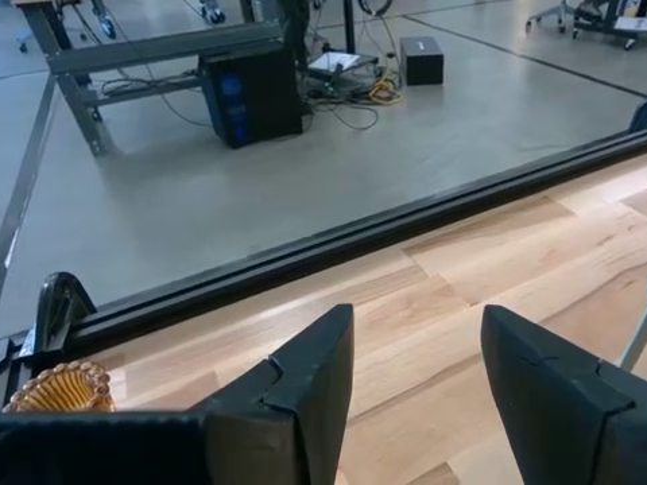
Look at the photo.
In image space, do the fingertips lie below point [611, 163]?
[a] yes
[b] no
a
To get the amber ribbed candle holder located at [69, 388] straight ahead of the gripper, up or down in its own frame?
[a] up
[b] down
b
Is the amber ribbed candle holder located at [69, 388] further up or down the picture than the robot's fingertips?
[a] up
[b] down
b
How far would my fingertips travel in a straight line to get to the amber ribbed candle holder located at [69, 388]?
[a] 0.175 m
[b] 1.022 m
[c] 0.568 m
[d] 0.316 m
a
